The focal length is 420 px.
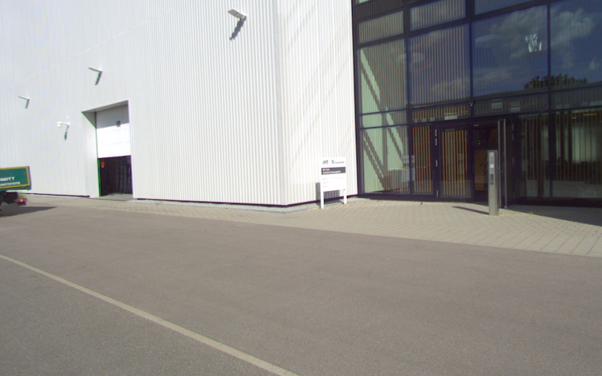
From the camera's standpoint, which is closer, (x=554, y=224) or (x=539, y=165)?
(x=554, y=224)

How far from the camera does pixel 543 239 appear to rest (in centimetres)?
699

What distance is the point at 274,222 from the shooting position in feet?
34.9

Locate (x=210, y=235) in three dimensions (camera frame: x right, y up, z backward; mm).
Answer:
(-1995, -1005, -9422)

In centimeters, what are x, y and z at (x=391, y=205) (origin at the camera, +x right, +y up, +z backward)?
(287, -54, -1333)

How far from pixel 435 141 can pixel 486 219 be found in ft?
14.3

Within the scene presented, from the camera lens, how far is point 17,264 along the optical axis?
7.59 m

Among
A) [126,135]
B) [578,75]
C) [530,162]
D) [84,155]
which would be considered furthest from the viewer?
[84,155]

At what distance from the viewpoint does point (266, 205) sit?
13200 millimetres

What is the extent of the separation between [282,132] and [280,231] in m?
4.08

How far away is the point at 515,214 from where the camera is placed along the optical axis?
1026 cm

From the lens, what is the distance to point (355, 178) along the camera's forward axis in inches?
605

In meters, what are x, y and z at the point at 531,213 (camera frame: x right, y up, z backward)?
(5.62, -0.60, -10.15)

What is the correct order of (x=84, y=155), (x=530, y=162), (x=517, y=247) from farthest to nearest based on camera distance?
1. (x=84, y=155)
2. (x=530, y=162)
3. (x=517, y=247)

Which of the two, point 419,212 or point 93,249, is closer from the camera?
point 93,249

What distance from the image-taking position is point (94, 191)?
73.9ft

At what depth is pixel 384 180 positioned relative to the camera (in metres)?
16.9

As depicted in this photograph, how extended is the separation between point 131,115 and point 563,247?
17.2 m

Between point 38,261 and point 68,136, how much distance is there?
17997mm

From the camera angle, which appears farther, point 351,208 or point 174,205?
point 174,205

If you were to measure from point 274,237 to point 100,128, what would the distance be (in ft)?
56.4

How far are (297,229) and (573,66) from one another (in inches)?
325

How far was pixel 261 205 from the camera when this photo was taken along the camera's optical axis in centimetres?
1344
